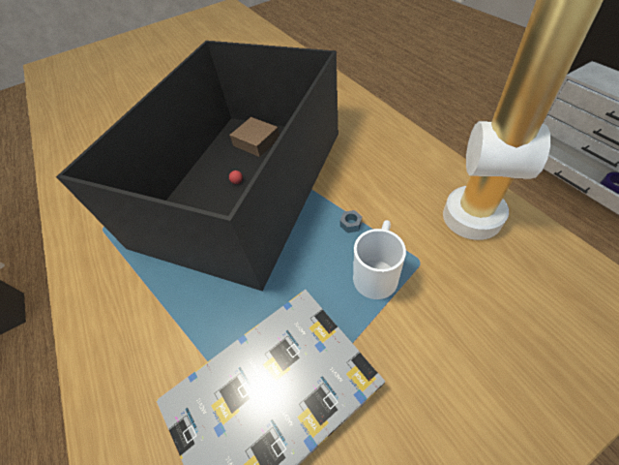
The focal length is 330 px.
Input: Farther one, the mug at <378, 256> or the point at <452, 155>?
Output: point at <452, 155>
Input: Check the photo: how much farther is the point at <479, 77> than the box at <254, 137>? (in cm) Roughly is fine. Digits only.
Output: 152
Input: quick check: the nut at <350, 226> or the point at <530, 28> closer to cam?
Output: point at <530, 28>
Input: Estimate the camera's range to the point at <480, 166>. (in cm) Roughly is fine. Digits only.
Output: 41
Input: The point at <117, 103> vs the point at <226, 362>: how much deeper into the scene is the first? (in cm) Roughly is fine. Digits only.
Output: 44
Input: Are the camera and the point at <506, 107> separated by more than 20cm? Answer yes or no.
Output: Yes
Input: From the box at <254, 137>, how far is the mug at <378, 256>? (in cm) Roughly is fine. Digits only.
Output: 35
